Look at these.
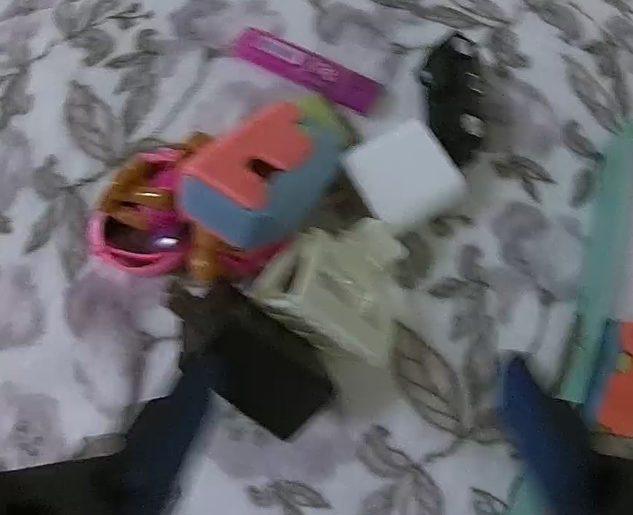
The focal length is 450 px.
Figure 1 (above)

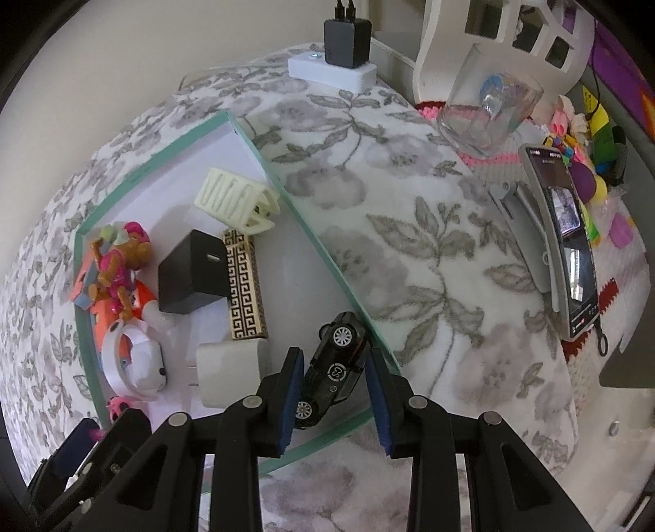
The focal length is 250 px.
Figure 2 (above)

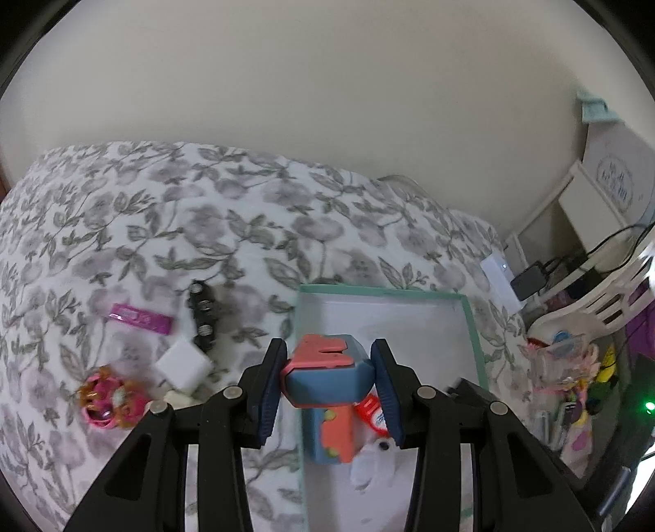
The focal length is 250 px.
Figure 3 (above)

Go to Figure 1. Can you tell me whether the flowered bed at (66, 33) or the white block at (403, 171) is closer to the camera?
white block
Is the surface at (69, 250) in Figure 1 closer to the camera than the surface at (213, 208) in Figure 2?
No
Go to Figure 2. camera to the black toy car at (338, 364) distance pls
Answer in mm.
125
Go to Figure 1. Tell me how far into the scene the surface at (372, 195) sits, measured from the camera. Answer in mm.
177
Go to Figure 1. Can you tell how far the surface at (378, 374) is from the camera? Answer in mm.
189
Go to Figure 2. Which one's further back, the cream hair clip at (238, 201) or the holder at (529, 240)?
holder
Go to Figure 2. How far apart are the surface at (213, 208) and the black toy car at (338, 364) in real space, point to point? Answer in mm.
117
